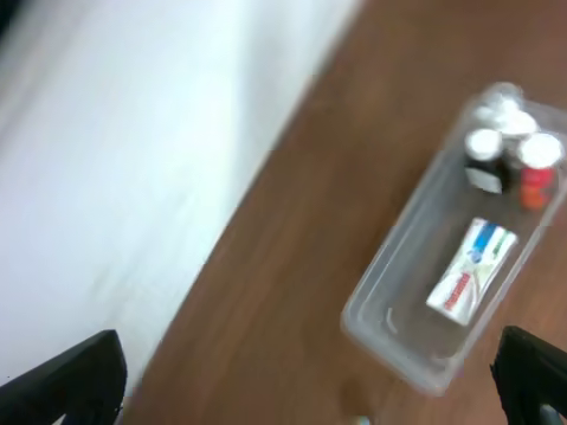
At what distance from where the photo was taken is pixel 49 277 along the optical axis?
518 millimetres

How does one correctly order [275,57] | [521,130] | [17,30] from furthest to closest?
[275,57] → [17,30] → [521,130]

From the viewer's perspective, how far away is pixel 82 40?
1.465ft

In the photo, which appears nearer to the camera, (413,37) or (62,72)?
(62,72)

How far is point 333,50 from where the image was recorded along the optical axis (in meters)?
0.686

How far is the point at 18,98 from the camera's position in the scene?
0.427 metres

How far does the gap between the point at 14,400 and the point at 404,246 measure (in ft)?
1.576

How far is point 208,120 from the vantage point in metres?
0.599

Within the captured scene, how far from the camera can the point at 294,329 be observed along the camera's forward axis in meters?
0.570

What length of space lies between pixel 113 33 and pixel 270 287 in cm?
40.2

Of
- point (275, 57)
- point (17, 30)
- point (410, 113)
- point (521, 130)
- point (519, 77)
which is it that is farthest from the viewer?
point (275, 57)

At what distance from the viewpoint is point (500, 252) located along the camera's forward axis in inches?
16.20

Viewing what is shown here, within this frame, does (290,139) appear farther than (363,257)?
Yes

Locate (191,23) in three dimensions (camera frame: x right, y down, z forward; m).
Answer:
(-0.122, -0.253, 0.523)

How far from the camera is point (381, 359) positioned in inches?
19.20

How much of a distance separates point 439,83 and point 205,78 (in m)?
0.344

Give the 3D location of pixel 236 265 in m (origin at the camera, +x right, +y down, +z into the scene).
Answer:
(-0.079, 0.091, 0.663)

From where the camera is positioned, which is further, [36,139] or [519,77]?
[519,77]

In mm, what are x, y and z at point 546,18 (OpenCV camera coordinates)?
(357, -264, 490)

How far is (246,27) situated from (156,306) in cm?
46.7

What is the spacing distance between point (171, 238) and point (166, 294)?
103 millimetres

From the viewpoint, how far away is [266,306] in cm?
60.8

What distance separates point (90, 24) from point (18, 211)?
0.229m
